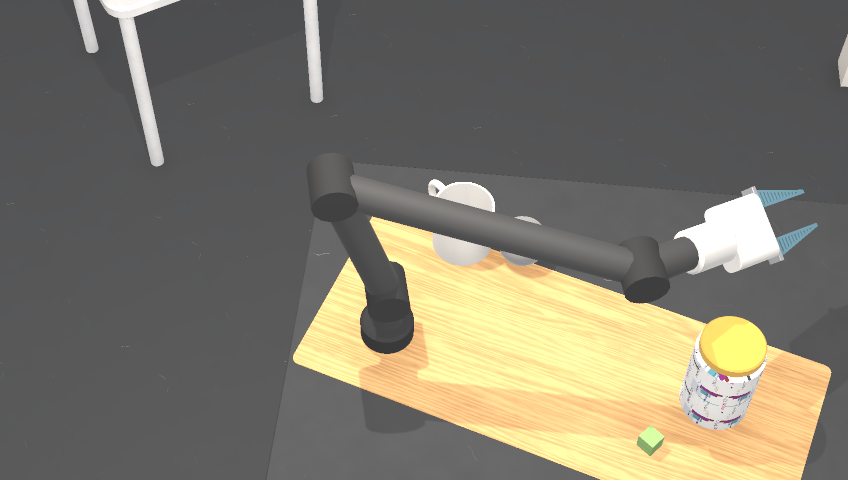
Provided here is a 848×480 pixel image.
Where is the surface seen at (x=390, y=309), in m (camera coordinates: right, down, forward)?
(-0.041, 0.086, 1.697)

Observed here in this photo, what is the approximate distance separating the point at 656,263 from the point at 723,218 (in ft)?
0.424

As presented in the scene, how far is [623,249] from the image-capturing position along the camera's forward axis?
1.553 m

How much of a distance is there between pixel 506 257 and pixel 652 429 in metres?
0.306

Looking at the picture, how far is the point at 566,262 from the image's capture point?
60.82 inches

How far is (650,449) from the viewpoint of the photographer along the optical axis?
1.679m

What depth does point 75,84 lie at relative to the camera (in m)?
3.063

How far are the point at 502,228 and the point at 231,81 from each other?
1.662m

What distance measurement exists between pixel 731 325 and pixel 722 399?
9.0 centimetres

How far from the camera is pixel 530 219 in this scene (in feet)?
5.998

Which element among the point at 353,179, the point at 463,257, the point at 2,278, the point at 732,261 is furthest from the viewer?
the point at 2,278

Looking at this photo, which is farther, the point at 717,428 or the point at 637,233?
the point at 637,233

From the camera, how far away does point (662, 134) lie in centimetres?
299.9

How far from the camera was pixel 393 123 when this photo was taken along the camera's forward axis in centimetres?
300.7

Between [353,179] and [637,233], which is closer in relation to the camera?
[353,179]

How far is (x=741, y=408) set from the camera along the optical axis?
1.676m

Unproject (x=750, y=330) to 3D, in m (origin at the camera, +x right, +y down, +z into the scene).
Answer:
(0.388, 0.108, 1.636)
